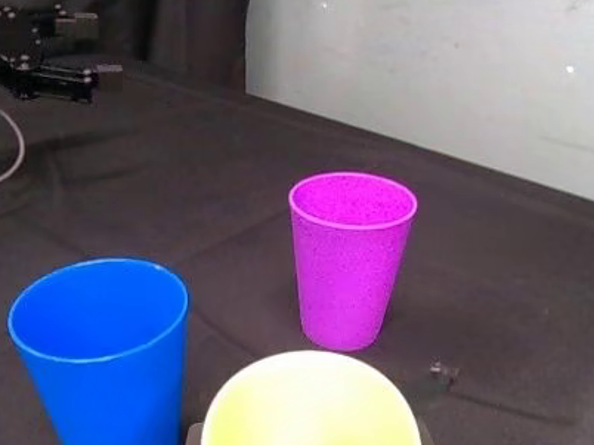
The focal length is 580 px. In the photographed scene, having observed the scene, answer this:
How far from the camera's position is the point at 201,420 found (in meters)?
0.26

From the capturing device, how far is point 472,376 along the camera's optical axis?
0.30m

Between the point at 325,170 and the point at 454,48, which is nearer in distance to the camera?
the point at 325,170

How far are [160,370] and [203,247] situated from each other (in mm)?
209

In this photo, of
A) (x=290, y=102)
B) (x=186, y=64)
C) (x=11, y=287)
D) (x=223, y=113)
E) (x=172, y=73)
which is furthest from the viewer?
(x=290, y=102)

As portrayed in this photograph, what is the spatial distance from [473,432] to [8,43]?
0.39 meters

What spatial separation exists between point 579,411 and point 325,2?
0.80 metres

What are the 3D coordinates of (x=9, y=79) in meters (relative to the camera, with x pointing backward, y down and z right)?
(-0.402, -0.100, -0.201)

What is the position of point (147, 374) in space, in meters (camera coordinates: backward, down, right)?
(-0.193, 0.052, -0.051)

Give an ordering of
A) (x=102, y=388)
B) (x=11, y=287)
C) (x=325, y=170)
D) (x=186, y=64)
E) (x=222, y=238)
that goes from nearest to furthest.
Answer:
(x=102, y=388) → (x=11, y=287) → (x=222, y=238) → (x=325, y=170) → (x=186, y=64)

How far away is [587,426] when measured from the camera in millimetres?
273

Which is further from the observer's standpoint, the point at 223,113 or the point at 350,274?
the point at 223,113

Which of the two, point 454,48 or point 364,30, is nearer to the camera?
point 454,48

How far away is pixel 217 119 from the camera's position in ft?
2.13

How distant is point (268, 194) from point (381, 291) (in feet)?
0.69

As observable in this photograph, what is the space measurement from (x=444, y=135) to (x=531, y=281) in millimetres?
517

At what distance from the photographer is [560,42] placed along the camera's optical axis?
2.358 ft

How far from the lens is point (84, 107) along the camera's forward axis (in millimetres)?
670

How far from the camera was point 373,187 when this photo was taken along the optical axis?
0.32 m

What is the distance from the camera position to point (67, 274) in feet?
0.74

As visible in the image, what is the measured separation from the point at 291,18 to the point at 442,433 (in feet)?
2.83

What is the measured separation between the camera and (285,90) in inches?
41.92

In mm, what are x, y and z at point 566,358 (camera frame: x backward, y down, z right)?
(-316, 74, 146)
